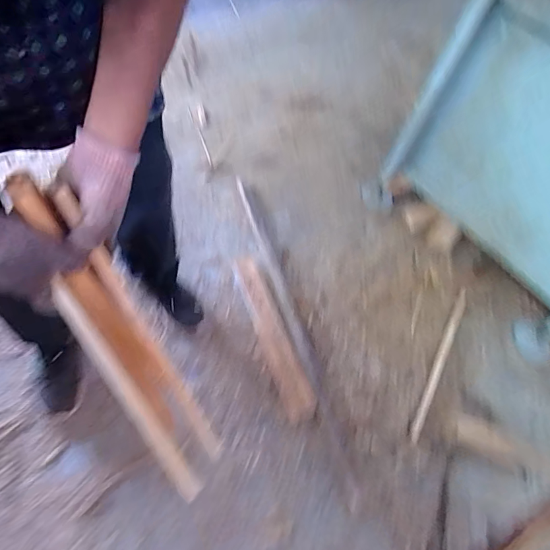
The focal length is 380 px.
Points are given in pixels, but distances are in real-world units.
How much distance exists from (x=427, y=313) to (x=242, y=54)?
1.31 meters

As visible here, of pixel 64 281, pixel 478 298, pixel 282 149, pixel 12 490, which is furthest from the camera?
pixel 282 149

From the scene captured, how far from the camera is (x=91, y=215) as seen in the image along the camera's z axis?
429 millimetres

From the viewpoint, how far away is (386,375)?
1.02m

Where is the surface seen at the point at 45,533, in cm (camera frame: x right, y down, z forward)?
(-43.9, 49.5, 73.4)

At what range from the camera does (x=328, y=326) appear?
1.07 metres

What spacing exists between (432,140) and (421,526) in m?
0.96

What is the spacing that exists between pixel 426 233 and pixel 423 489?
759 mm

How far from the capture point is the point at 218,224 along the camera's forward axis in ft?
3.92

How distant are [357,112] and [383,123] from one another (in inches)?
4.95

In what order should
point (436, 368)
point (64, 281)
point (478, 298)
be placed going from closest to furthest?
point (64, 281)
point (436, 368)
point (478, 298)

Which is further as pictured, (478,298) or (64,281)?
(478,298)

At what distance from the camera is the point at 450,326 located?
111.8cm

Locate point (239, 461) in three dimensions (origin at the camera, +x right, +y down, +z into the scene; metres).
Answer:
(-0.081, 0.419, 0.859)

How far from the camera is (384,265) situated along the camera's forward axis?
1.22 meters

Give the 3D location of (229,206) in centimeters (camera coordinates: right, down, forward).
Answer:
(-14.7, -21.9, 122.7)

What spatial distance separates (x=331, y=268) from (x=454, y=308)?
389 millimetres

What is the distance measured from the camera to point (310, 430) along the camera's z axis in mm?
911

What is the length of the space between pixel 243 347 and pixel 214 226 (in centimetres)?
40.2

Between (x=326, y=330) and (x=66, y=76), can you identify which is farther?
(x=326, y=330)

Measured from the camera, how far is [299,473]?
0.86 m

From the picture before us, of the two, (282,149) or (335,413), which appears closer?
(335,413)

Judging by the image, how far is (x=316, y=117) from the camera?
1508 millimetres
